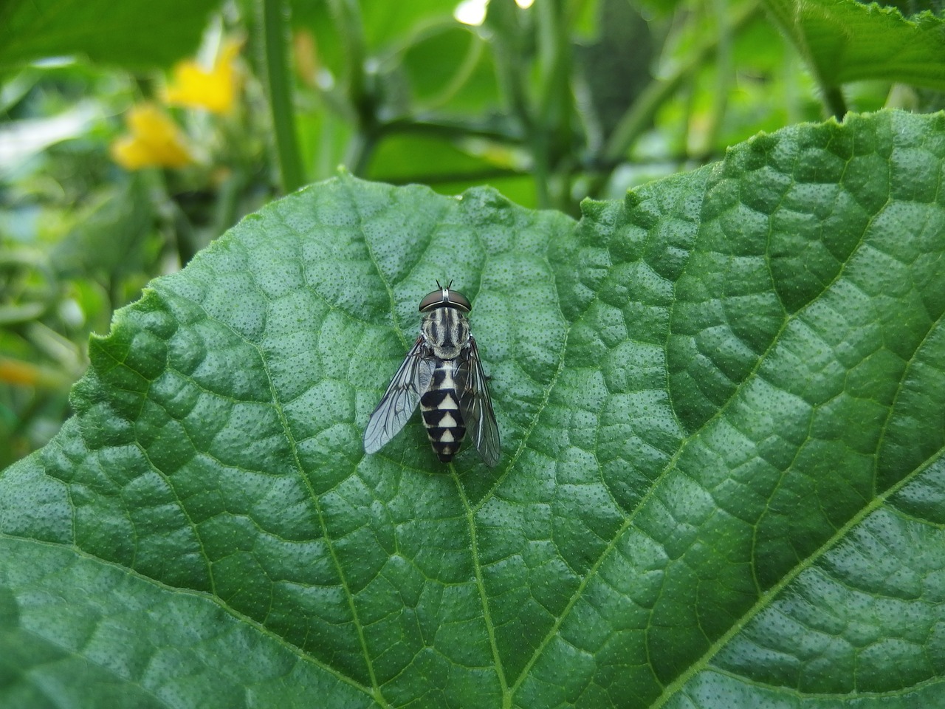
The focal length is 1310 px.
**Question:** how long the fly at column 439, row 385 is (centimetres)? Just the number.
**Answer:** 2.0

